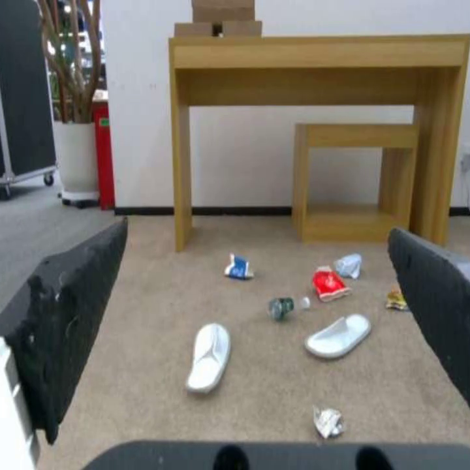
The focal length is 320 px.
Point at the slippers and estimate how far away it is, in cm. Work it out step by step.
Position in the image: (208, 358)
Endpoints: (192, 355), (228, 362)
Size in pixels = √((228 − 192)² + (362 − 355)²) = 37 px
Actual size ≈ 10.3 cm
Distance = focal length × actual size / size in pixels = 320 × 10.3 / 37 = 89.1 cm
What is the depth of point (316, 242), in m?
1.731
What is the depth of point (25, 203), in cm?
255.3
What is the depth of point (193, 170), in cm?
216.9
